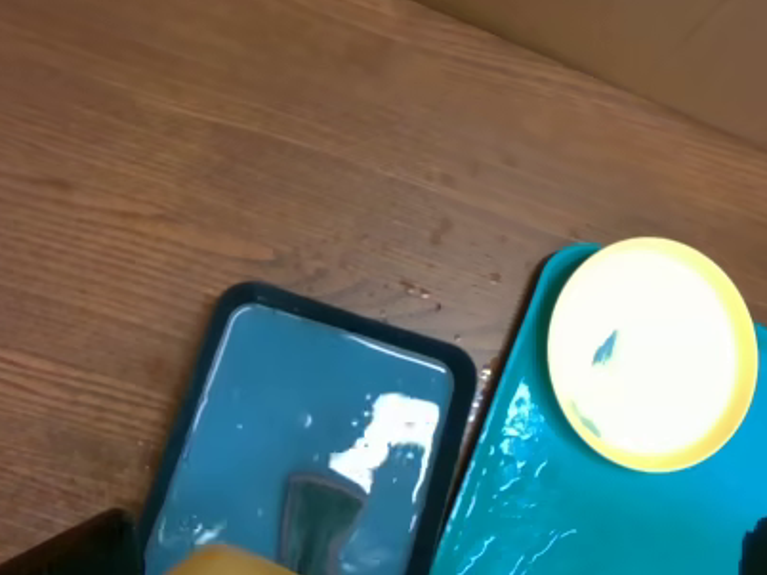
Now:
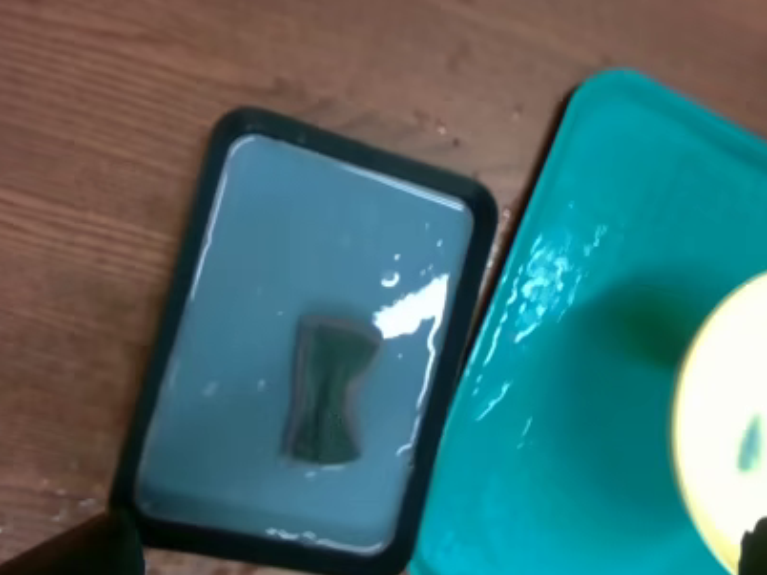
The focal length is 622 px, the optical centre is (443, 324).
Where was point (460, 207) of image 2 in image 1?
[442, 368]
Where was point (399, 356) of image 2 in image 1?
[382, 512]
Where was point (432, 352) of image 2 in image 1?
[415, 504]
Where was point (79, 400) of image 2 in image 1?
hidden
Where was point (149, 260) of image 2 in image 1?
[146, 419]
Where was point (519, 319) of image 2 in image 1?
[499, 474]
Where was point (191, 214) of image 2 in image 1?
[190, 376]
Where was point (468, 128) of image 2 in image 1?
[450, 295]
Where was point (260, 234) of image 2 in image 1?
[253, 394]
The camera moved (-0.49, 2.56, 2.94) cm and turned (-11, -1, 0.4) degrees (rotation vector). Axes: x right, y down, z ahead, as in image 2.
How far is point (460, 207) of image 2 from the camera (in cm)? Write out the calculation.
In image 1: (442, 368)
Lens distortion: small
With the camera's turn undone = (442, 368) rotated by (11, 1, -0.4) degrees = (453, 248)
Disparity in y = 248 - 207 = 41 px
Pixels from centre = 248 - 324 = -76 px
Depth = (focal length × move down - pixels from centre × move ahead) / disparity = (622 × 2.56 - (-76) × 2.94) / 41 = (1592.32 - (-223.44)) / 41 = 1815.76 / 41 = 44.3 cm
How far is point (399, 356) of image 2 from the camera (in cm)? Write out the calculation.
In image 1: (382, 512)
Lens distortion: small
With the camera's turn undone = (382, 512) rotated by (11, 1, -0.4) degrees = (396, 388)
Disparity in y = 388 - 356 = 32 px
Pixels from centre = 388 - 324 = 64 px
Depth = (focal length × move down - pixels from centre × move ahead) / disparity = (622 × 2.56 - 64 × 2.94) / 32 = (1592.32 - 188.16) / 32 = 1404.16 / 32 = 43.9 cm
